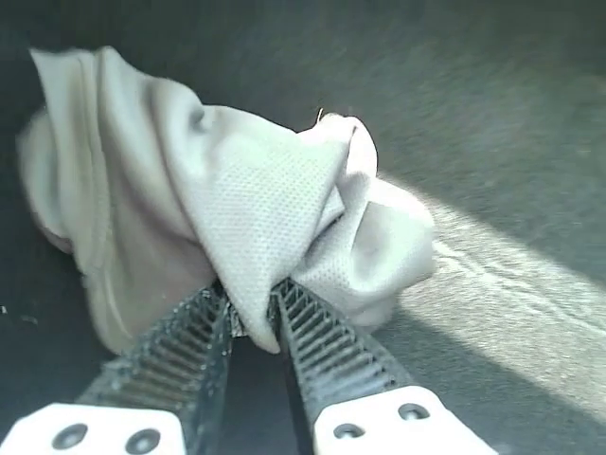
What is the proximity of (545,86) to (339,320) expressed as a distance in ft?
0.627

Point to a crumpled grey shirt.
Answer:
[247, 199]

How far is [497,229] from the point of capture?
0.231m

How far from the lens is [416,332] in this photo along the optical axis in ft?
0.786

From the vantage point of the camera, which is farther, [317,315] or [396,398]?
[317,315]

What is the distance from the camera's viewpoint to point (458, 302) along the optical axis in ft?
0.778

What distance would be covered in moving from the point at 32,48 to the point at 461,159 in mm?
242

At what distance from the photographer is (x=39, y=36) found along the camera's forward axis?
0.239m

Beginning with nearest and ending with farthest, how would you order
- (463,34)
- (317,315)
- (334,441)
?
(334,441)
(317,315)
(463,34)

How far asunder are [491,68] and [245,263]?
0.178 m

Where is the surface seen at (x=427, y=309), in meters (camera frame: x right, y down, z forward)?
(0.075, 0.049, 0.239)

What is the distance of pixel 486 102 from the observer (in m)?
0.226

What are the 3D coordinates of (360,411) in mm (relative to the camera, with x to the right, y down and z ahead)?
(12, 34, 77)

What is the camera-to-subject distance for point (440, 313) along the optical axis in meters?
0.238

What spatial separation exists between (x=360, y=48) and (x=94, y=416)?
21.1 centimetres

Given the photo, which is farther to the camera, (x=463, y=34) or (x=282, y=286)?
(x=463, y=34)

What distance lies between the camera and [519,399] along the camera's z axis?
0.781ft

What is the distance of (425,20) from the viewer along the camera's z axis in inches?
8.87
